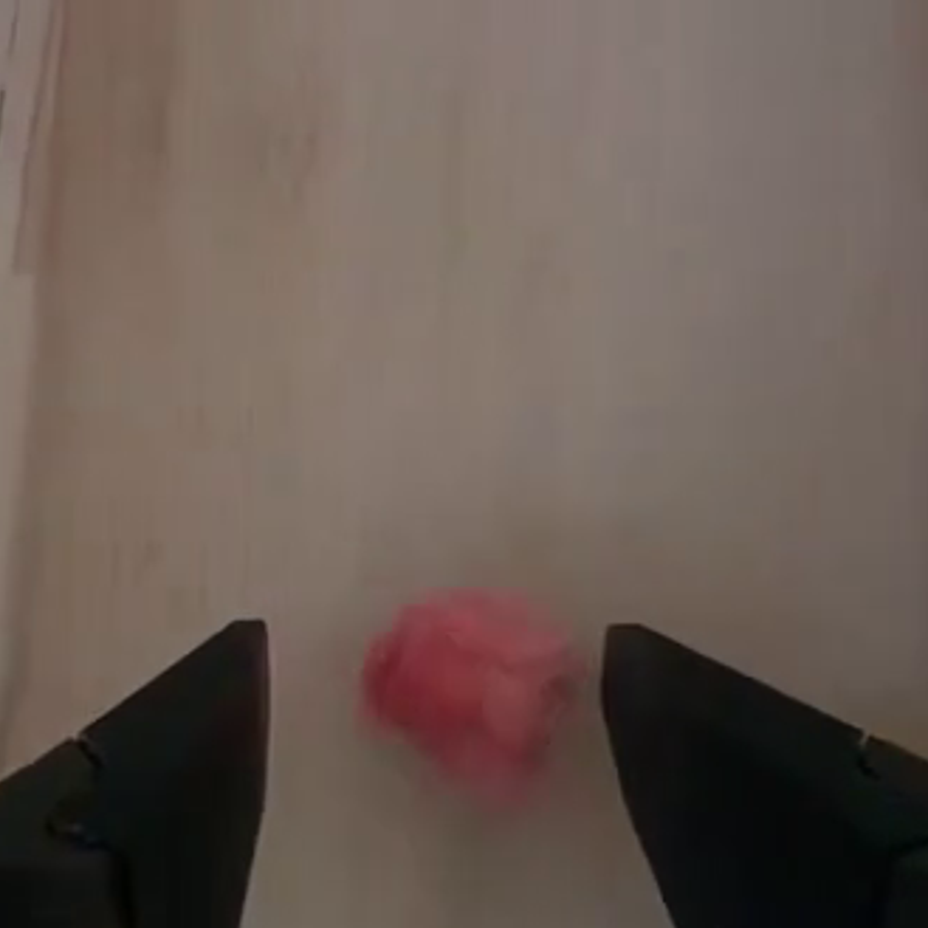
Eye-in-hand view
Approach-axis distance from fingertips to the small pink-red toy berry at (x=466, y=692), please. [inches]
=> 0.4 inches ahead.
